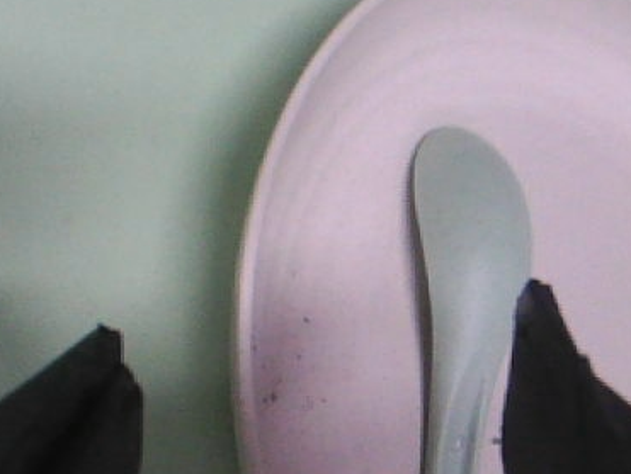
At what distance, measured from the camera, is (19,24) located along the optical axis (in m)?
0.173

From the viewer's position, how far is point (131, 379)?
0.117 meters

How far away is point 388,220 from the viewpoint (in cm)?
20.7

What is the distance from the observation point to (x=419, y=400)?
202 mm

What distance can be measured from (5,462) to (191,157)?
11.3 centimetres

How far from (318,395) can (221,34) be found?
0.287ft

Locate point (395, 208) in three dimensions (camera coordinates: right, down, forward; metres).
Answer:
(0.020, -0.007, 0.209)

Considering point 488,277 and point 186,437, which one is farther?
point 488,277

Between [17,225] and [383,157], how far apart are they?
0.088 meters

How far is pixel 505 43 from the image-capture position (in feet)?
0.775

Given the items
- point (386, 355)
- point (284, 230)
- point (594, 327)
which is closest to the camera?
point (284, 230)

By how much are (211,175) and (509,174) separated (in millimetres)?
81

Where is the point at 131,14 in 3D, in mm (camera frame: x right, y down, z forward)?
(-41, -50, 187)

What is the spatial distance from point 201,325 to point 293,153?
42mm

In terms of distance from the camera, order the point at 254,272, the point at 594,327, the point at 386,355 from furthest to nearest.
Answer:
the point at 594,327 → the point at 386,355 → the point at 254,272

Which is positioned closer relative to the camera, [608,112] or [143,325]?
[143,325]

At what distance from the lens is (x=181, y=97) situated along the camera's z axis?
0.189 meters

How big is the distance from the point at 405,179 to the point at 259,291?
65 millimetres

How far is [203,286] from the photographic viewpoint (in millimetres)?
183

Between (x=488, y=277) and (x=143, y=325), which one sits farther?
(x=488, y=277)

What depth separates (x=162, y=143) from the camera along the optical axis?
18.5 cm

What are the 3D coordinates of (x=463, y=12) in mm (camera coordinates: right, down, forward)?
(40, -60, 220)

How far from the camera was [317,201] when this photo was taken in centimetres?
19.1
